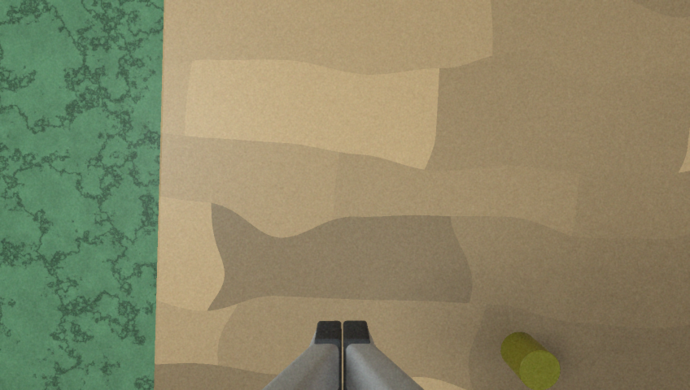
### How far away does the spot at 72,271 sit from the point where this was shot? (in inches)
43.8 in

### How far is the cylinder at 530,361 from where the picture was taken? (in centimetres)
21.3 cm

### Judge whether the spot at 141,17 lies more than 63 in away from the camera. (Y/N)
N

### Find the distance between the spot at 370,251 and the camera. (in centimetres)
23.5 cm

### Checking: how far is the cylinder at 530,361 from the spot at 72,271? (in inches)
50.0 in

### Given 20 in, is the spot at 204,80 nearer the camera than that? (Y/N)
Y

